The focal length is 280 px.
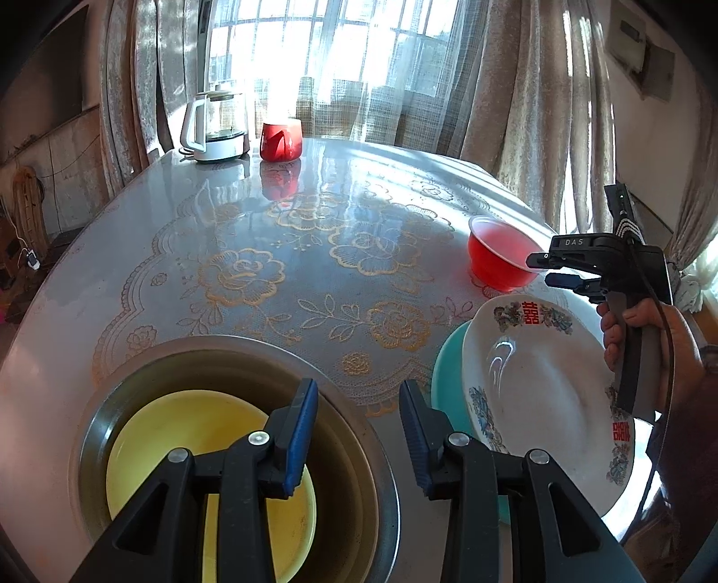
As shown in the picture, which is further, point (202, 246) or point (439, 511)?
point (202, 246)

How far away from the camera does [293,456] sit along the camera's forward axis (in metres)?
0.076

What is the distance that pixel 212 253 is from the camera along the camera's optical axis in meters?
0.274

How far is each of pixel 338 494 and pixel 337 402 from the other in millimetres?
51

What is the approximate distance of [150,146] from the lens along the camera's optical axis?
622 mm

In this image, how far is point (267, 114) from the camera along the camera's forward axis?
2.547 feet

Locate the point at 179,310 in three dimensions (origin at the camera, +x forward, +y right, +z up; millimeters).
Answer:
(216, -163, 3)

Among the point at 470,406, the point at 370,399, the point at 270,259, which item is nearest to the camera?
the point at 470,406

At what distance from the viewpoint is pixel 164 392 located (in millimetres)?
129

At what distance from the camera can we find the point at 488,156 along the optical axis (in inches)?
33.56

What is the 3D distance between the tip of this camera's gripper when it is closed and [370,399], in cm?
6.8

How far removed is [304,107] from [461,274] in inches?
37.17

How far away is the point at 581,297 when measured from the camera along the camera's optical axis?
0.344m

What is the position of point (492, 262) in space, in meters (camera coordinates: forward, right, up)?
(0.274, 0.148, 0.056)

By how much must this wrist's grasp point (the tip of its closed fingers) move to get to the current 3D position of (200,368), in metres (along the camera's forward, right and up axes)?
(0.008, -0.090, 0.003)

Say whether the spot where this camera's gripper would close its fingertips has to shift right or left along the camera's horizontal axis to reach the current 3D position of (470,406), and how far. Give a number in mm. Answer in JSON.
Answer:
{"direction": "right", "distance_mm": 63}

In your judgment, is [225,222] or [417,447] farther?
[225,222]

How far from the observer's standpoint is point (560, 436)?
161 millimetres

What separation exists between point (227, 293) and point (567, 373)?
1.085ft

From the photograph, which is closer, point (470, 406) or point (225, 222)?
point (470, 406)

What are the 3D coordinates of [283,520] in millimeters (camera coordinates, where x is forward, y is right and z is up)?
(99, -35, -98)

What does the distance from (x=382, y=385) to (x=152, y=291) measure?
0.792 ft

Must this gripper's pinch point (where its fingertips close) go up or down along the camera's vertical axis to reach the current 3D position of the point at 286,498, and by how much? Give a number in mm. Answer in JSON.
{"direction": "down", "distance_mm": 21}

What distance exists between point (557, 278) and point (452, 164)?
1.909ft

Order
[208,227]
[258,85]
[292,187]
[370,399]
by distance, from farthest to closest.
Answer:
[258,85] > [292,187] > [208,227] > [370,399]

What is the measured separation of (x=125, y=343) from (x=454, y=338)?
0.292 m

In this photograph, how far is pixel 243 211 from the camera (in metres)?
0.343
